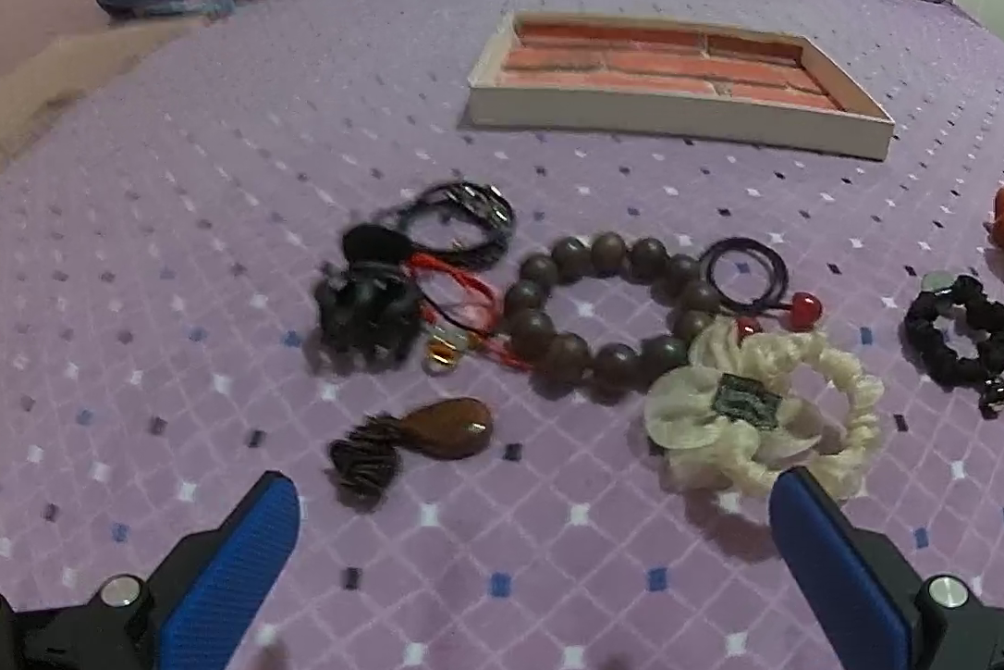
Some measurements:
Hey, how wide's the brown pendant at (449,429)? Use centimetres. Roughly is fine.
2 cm

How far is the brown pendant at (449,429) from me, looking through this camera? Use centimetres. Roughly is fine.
21 cm

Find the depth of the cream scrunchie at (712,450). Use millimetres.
183 mm

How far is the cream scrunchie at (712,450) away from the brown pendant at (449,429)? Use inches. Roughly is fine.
4 in

